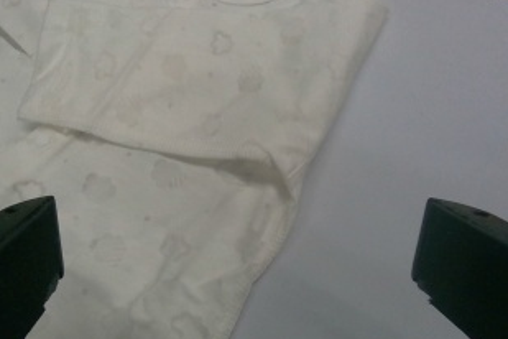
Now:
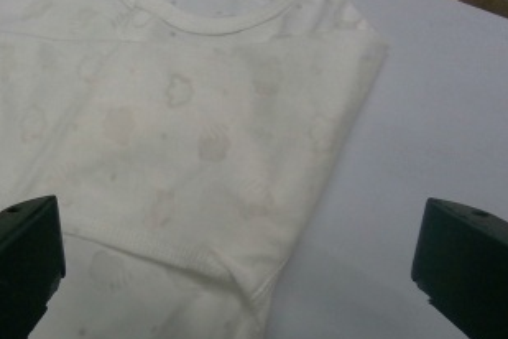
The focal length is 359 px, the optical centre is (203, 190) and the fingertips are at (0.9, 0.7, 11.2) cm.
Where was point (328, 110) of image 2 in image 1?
[342, 49]
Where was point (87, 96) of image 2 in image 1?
[149, 46]
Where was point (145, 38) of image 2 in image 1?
[193, 7]
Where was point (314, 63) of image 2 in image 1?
[330, 18]
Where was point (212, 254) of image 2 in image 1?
[256, 145]
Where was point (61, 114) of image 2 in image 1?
[128, 59]
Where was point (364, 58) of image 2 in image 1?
[369, 14]
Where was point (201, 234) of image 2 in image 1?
[245, 135]
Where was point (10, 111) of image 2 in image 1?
[86, 56]
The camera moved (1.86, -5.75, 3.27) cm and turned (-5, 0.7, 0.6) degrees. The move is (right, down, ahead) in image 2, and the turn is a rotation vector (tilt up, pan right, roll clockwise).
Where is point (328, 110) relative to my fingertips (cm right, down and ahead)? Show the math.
Match in image 1: (342, 49)
Lens distortion: small
Without the rotation = (342, 49) rotated by (5, -0.7, -0.6) degrees = (341, 11)
Disparity in y = 11 - 110 = -99 px
Pixels from centre = 11 - 190 = -179 px
Depth = (focal length * move down - pixels from centre * move ahead) / disparity = (359 * (-5.75) - (-179) * 3.27) / (-99) = (-2064.25 - (-585.33)) / (-99) = -1478.92 / (-99) = 14.9 cm
Right of the camera = (x - centre x) * depth / focal length = (328 - 203) * 14.9 / 359 = 5.2 cm
Down from the camera = (y - centre y) * depth / focal length = (110 - 190) * 14.9 / 359 = -3.3 cm
From the fingertips = (right, down, depth) - fingertips = (5.2, -3.3, 14.9) - (0.9, 0.7, 11.2) = (4.3, -4.0, 3.7) cm
Between the fingers? no
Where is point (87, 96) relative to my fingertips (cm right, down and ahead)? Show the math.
Match in image 1: (149, 46)
Lens distortion: small
Without the rotation = (149, 46) rotated by (5, -0.7, -0.6) degrees = (140, 9)
Disparity in y = 9 - 96 = -87 px
Pixels from centre = 9 - 190 = -181 px
Depth = (focal length * move down - pixels from centre * move ahead) / disparity = (359 * (-5.75) - (-181) * 3.27) / (-87) = (-2064.25 - (-591.87)) / (-87) = -1472.38 / (-87) = 16.9 cm
Right of the camera = (x - centre x) * depth / focal length = (87 - 203) * 16.9 / 359 = -5.5 cm
Down from the camera = (y - centre y) * depth / focal length = (96 - 190) * 16.9 / 359 = -4.4 cm
From the fingertips = (right, down, depth) - fingertips = (-5.5, -4.4, 16.9) - (0.9, 0.7, 11.2) = (-6.4, -5.1, 5.7) cm
Between the fingers? no
